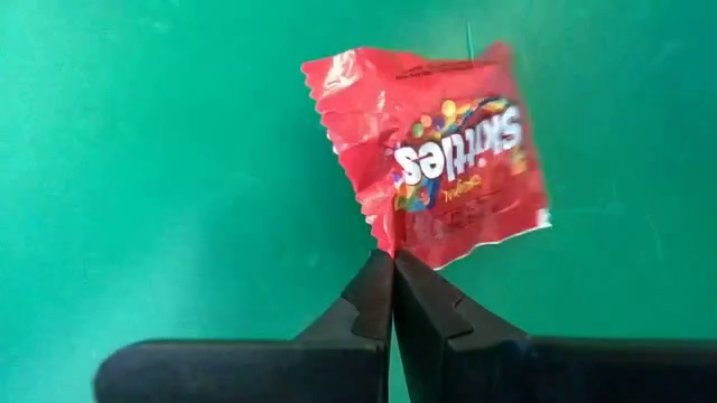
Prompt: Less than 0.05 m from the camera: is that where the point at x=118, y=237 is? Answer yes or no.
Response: No.

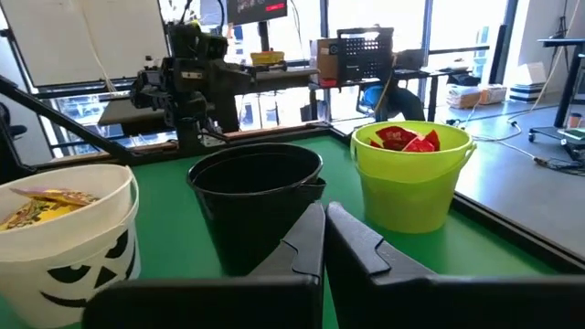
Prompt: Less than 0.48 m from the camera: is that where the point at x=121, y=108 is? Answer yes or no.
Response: No.

